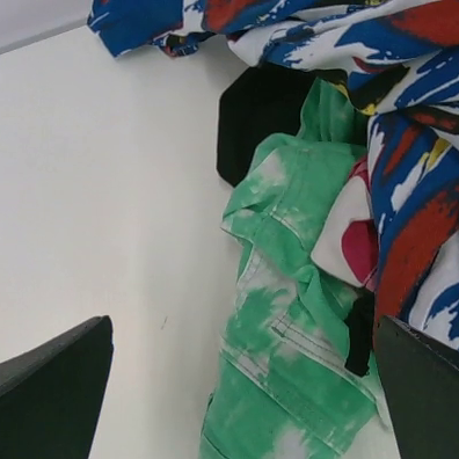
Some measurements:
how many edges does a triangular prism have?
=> Nine edges
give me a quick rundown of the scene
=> A messy pile of fabric items lies on a plain white surface, mostly on the right side. There's a green and white mottled piece, a multicolored patterned one in blue, red, white and yellow, some black fabric, and a white piece with a dark pink spot. Two dark gripper fingers show at the lower left and right edges.
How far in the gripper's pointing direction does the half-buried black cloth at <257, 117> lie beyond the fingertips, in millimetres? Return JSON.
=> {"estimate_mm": 261}
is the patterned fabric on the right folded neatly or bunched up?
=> It's bunched up and crumpled.
